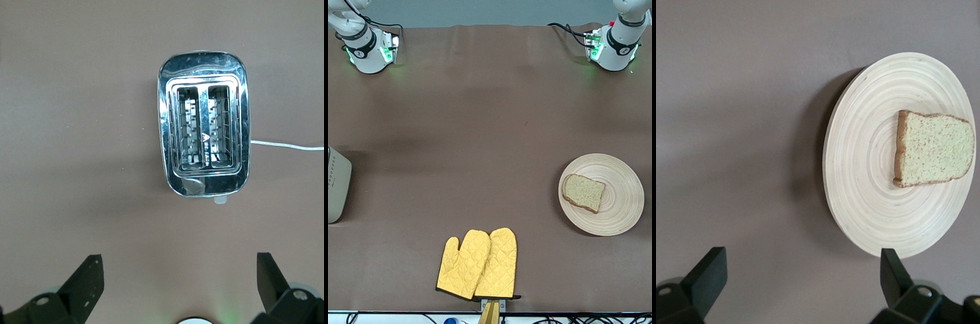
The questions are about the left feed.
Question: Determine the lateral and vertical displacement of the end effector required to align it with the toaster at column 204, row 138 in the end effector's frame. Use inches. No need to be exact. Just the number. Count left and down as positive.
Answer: -1, -3

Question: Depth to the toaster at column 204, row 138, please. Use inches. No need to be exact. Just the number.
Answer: 18

